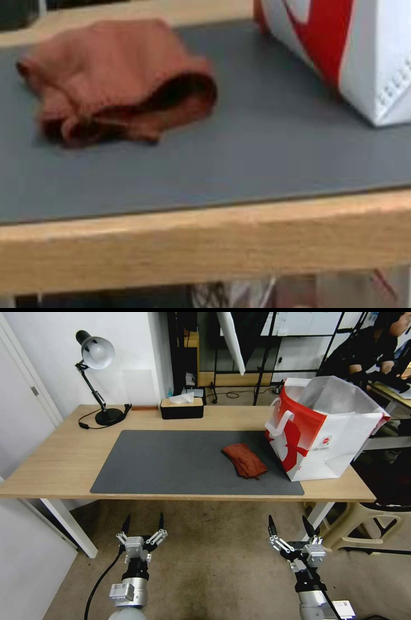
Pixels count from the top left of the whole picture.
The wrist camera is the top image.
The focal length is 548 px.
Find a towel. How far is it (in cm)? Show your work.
Pixel: (114, 80)
Opposite edges: (37, 111), (199, 56)
Span in the image = sqrt((199 - 37)^2 + (111 - 56)^2) = 171 px
Actual span: about 10.6 cm
Depth = focal length * actual span / span in the image = 548 * 10.6 / 171 = 34.0 cm
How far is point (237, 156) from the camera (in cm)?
29.2
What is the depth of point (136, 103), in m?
0.324
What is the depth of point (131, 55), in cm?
36.9
